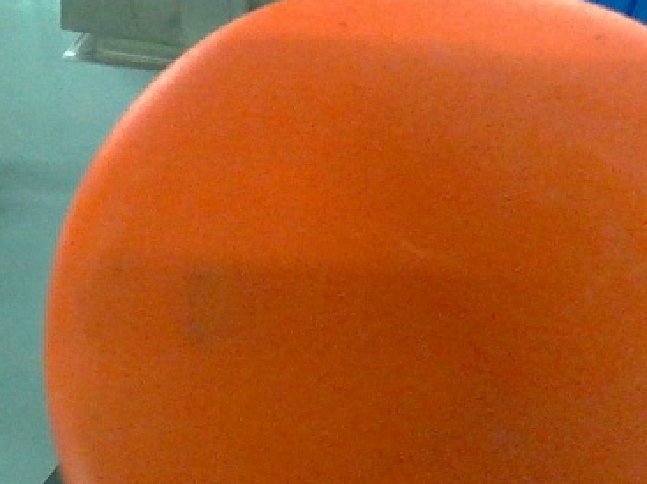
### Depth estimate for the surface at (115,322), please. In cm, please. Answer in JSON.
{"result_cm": 6.5}

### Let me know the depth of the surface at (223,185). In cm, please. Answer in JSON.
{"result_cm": 7.0}

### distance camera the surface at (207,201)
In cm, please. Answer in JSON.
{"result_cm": 6.9}

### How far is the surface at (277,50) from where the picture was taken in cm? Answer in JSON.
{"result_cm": 7.7}

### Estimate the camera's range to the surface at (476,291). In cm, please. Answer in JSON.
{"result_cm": 6.6}

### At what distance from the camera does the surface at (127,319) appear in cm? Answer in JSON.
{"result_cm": 6.5}

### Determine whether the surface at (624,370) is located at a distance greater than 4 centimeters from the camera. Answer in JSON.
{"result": true}

